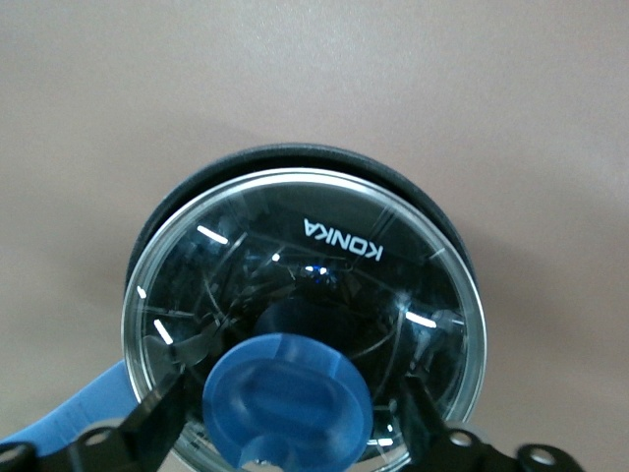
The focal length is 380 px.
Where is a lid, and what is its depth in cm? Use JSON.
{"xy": [317, 255], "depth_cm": 15.5}
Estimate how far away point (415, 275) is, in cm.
15.8
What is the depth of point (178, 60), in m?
0.22
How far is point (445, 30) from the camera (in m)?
0.21
